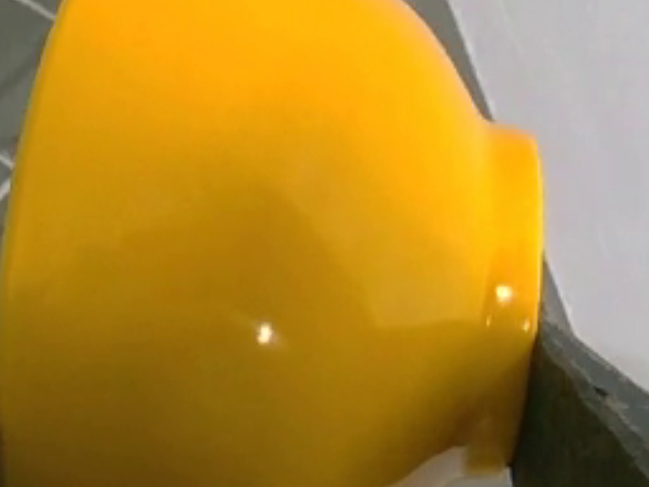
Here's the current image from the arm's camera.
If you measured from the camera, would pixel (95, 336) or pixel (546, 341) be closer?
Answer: Going with pixel (95, 336).
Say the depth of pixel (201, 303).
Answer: The camera is 10.3 centimeters from pixel (201, 303).
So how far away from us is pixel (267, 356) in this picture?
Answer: That's 10.5 centimeters.
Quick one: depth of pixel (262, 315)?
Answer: Close to 10.5 centimeters.
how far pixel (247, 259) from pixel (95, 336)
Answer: My estimate is 1.7 centimeters.
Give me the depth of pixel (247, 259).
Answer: 10.5 centimeters, roughly.
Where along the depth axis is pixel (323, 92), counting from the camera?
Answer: Roughly 11.4 centimeters from the viewpoint.
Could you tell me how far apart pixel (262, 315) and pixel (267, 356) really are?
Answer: ~0.4 centimeters
